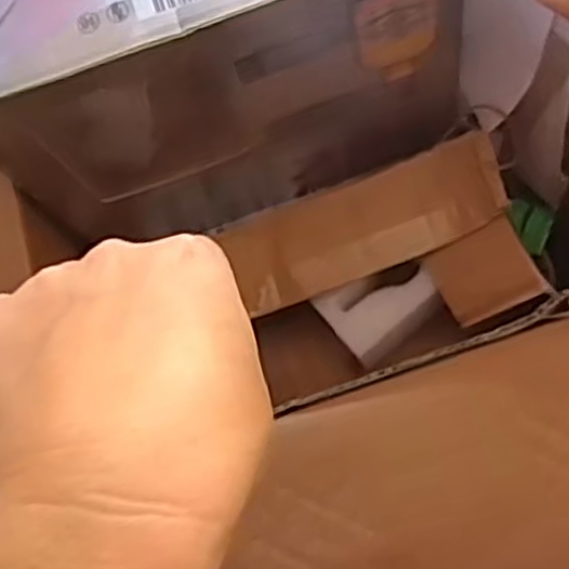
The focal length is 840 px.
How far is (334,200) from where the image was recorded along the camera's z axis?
477 mm

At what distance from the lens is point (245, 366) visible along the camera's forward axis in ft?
0.71

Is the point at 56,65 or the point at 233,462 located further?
the point at 56,65

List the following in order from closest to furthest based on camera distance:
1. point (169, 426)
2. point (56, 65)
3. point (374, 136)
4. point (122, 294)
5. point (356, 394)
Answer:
1. point (169, 426)
2. point (122, 294)
3. point (56, 65)
4. point (356, 394)
5. point (374, 136)

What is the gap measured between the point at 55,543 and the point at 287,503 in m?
0.22

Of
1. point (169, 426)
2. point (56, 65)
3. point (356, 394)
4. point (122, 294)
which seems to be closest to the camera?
point (169, 426)

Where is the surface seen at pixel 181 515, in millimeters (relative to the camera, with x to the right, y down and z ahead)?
(-21, 47, 177)

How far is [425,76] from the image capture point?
0.41m

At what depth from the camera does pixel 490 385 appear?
1.267ft

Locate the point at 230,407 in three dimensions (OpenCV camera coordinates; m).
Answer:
(-0.012, 0.028, 0.201)

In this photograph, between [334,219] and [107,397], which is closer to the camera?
[107,397]

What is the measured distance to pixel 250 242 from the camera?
0.48m

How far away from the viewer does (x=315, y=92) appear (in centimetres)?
41.4

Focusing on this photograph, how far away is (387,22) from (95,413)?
0.795 feet

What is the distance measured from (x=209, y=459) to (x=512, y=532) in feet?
0.80

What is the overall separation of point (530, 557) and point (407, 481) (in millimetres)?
67

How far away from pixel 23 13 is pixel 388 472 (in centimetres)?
25.0

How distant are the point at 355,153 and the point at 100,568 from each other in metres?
0.35

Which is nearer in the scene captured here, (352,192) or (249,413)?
(249,413)

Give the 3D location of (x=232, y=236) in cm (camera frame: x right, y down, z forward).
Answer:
(-3.0, -2.8, 48.6)

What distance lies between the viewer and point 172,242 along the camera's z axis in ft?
0.80

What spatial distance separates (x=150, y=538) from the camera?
0.569 ft

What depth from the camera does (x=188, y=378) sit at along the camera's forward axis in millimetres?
198
